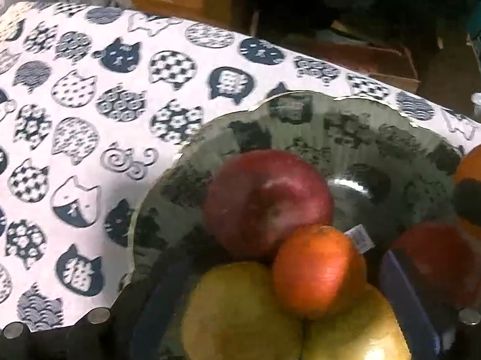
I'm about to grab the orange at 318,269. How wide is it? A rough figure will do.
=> Approx. 4cm
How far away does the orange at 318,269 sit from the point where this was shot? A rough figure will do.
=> Approx. 13cm
